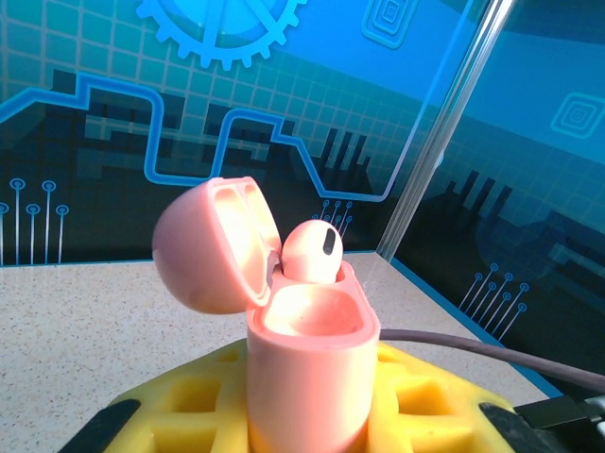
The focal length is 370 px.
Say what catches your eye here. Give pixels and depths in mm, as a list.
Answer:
- pink charging case (307, 377): 49 mm

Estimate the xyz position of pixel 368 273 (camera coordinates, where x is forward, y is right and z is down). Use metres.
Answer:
(0.889, 0.159, 0.114)

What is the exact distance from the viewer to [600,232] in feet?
2.19

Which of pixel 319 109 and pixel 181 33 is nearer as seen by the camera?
pixel 181 33

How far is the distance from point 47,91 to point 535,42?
2.923ft

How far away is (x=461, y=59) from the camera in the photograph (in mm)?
857

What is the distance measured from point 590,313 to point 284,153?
25.72 inches

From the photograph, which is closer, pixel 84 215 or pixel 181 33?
pixel 181 33

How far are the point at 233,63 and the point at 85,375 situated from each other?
0.49 m

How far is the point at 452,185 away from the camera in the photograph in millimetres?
907

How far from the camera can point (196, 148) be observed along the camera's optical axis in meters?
0.63

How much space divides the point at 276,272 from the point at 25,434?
42.6 cm

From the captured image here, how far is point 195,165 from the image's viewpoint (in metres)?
0.65

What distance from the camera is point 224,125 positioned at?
639 millimetres

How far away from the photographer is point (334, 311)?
6.8cm

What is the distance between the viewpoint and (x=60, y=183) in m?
0.55

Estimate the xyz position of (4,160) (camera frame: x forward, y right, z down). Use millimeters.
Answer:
(497, -407, -89)

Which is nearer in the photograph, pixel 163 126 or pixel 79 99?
pixel 79 99
